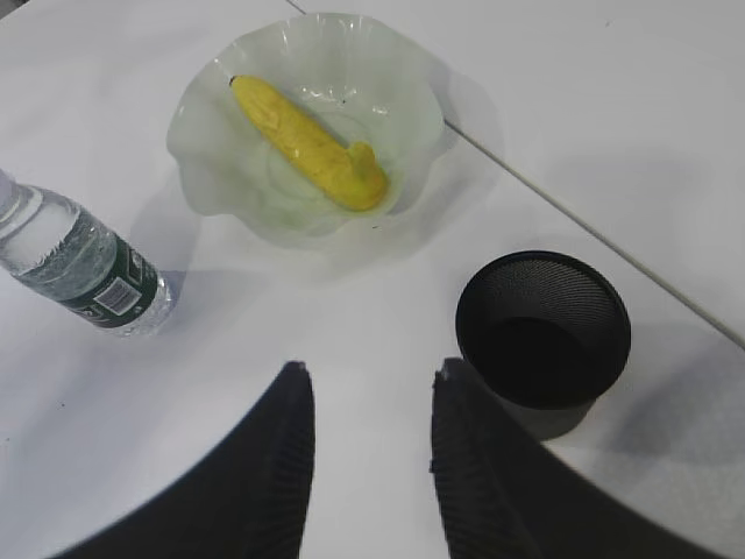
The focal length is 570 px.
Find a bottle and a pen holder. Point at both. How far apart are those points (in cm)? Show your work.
Bottle: pixel (76, 262), depth ≈ 34.2 cm
Pen holder: pixel (541, 327), depth ≈ 35.3 cm
Difference in the image plane ≈ 28.3 cm
Depth difference = 35.3 − 34.2 = 1.1 cm
Straight-line distance = √(difference in the image plane² + depth difference²) = √(28.3² + 1.1²) = 28.3 cm
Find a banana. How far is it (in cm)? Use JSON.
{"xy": [309, 144], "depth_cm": 43.0}
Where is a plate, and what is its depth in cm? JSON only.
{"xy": [211, 117], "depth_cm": 45.4}
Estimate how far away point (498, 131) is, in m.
0.45
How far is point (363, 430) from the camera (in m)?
0.37
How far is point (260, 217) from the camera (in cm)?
42.2
